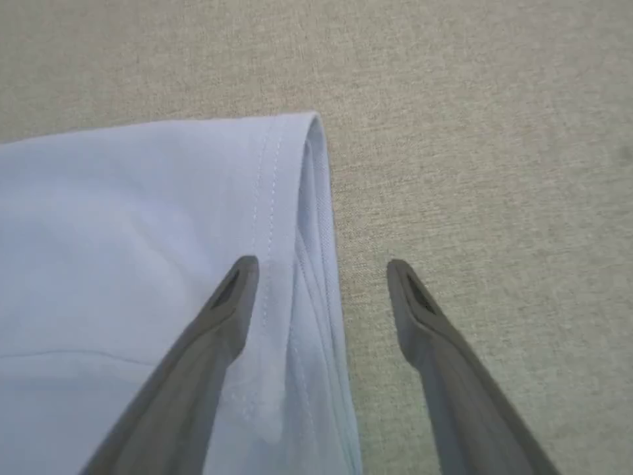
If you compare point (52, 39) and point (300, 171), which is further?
point (52, 39)

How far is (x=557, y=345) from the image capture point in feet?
0.400

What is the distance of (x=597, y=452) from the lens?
4.47 inches

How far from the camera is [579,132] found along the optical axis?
14.3cm

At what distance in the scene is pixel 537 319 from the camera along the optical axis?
12.4 centimetres

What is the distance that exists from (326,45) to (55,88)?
155 millimetres

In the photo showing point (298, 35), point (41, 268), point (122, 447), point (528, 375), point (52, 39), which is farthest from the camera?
point (52, 39)

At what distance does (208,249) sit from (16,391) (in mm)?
107

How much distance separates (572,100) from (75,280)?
0.780 ft

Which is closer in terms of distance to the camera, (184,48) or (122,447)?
(122,447)

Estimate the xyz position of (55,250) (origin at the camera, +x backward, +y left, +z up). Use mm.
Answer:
(-145, 119, -6)

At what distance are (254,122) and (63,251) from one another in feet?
0.342

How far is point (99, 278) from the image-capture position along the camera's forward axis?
141 mm

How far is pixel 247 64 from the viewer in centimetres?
16.6

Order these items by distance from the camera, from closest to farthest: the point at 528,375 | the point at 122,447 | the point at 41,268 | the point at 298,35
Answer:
1. the point at 122,447
2. the point at 528,375
3. the point at 41,268
4. the point at 298,35

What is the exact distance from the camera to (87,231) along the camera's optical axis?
0.473 ft

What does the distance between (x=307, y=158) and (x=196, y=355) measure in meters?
0.093

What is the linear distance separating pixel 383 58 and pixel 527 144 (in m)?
0.077

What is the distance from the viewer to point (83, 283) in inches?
5.57

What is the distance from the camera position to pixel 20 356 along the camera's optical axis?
0.451 feet

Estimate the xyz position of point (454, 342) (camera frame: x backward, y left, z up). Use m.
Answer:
(-0.075, -0.032, -0.024)

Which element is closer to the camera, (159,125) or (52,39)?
(159,125)

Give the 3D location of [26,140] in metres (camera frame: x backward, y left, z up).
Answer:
(-0.158, 0.146, 0.049)
